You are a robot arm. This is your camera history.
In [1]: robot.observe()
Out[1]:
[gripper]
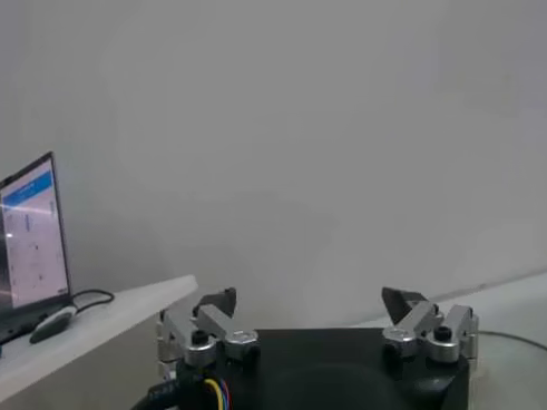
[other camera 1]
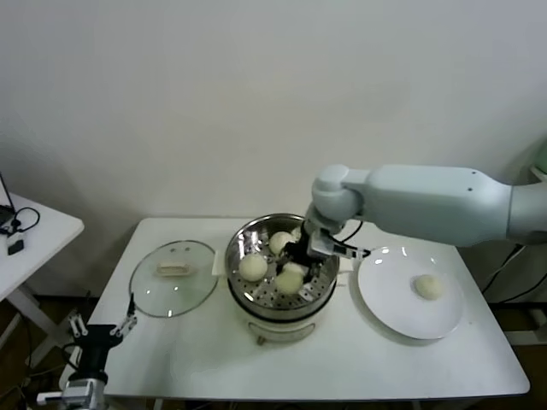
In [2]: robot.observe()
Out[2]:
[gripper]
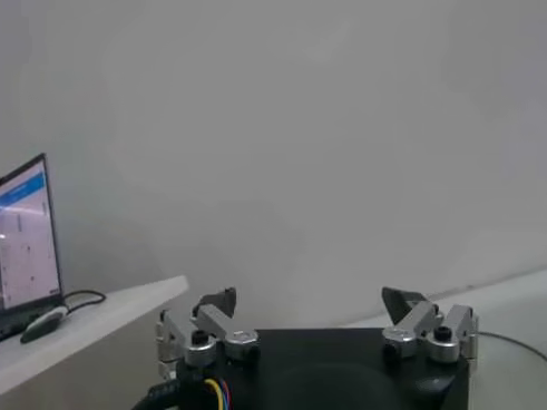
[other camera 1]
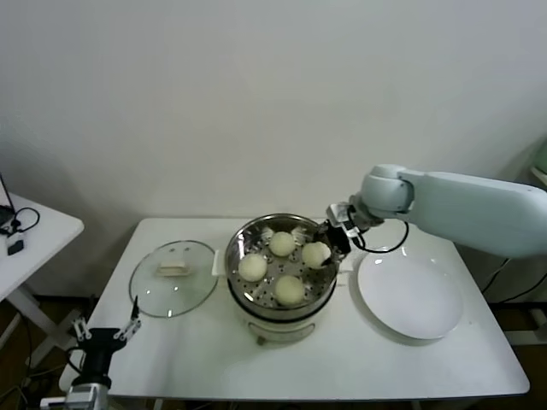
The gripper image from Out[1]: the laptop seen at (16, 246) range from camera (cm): 67
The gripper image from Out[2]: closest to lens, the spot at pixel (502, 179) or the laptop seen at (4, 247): spot at pixel (502, 179)
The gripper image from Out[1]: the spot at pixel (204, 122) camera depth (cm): 71
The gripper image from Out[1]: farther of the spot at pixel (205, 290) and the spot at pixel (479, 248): spot at pixel (205, 290)
